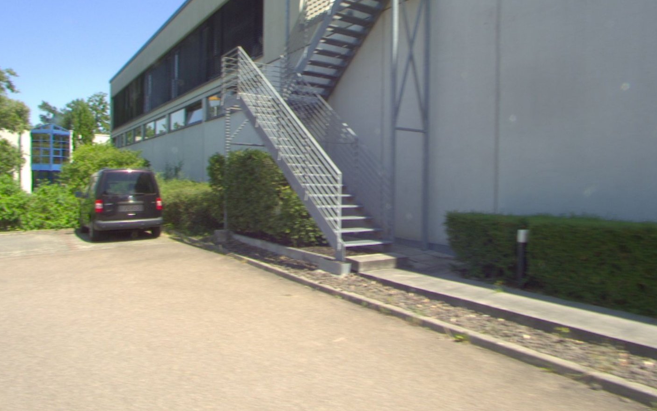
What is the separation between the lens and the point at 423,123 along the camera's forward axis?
28.9 feet

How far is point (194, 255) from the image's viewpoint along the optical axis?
31.8 ft

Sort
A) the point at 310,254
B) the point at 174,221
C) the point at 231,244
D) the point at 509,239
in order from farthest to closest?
1. the point at 174,221
2. the point at 231,244
3. the point at 310,254
4. the point at 509,239

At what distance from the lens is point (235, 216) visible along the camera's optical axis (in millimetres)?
10712

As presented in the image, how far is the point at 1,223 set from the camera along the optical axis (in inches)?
567

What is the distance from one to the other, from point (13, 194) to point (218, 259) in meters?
9.06

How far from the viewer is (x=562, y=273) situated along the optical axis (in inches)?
211

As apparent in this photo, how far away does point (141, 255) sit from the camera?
9726 millimetres

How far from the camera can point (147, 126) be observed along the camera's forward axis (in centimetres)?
2870

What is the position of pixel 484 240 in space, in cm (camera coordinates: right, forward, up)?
(211, 620, -45)

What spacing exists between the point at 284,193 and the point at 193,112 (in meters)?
14.5

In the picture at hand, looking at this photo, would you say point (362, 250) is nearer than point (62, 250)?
Yes

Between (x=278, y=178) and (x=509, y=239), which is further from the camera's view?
(x=278, y=178)

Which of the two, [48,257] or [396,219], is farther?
[48,257]

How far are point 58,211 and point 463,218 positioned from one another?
534 inches

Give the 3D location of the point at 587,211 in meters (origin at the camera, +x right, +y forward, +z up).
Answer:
(3.56, 6.23, -0.08)

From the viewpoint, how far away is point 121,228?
12618 millimetres

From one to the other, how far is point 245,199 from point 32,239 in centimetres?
634

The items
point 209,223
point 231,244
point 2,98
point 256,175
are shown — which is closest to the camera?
point 256,175

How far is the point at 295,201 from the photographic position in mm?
8633

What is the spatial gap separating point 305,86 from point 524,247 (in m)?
6.16

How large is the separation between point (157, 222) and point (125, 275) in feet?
15.4

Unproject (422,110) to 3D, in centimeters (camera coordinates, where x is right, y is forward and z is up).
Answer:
(174, 839, 168)
